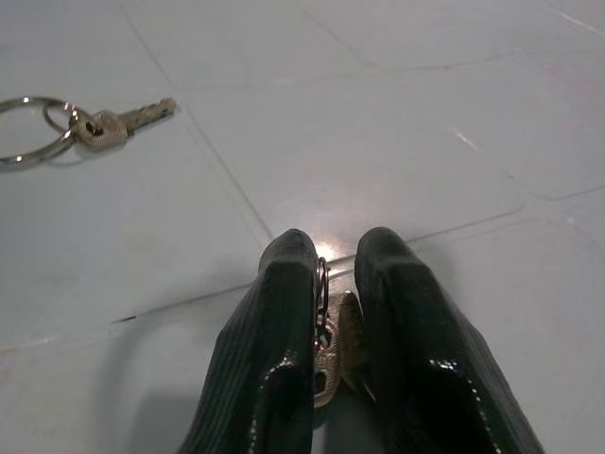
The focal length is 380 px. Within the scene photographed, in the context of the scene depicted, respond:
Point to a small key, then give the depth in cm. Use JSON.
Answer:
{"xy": [333, 355], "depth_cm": 9.7}

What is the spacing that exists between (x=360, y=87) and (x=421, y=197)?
8.2 cm

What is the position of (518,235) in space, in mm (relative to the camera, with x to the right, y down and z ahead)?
(86, 5, 150)

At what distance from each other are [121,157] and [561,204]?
0.186 meters

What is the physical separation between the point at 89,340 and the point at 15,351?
0.018 m

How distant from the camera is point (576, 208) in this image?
0.535 feet

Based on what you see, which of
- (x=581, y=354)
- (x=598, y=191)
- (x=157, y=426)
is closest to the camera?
(x=157, y=426)

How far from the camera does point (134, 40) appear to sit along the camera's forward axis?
213 mm

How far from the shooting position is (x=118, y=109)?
173 mm

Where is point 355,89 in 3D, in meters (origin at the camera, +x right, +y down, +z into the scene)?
(0.029, -0.072, 0.206)

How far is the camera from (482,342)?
64mm

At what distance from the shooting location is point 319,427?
90 mm

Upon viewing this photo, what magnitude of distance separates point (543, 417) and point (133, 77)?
0.215 metres

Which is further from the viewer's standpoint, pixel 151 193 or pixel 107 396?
pixel 151 193

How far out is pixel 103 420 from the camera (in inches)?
3.74

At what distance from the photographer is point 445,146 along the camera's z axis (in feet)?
0.598

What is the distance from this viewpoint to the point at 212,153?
16.2 centimetres

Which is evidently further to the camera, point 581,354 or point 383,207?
point 383,207
